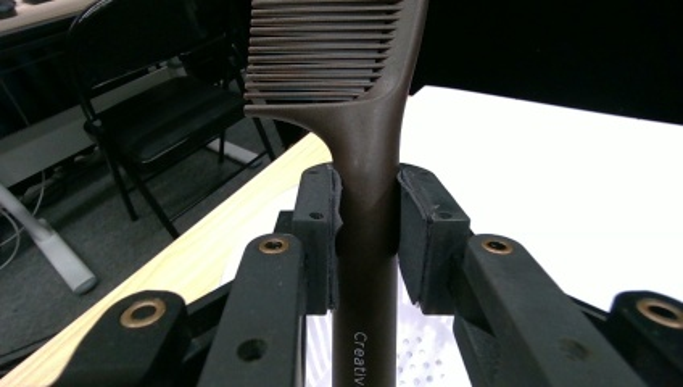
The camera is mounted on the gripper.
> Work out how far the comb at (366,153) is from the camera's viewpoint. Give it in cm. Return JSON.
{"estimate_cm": 9.6}
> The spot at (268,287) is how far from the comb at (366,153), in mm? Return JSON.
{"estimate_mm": 48}
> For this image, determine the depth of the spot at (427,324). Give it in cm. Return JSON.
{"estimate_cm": 22.8}
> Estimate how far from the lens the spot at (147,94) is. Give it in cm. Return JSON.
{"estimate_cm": 115.0}
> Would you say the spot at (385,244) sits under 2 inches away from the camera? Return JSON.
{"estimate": false}
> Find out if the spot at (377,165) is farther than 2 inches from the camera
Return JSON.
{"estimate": true}
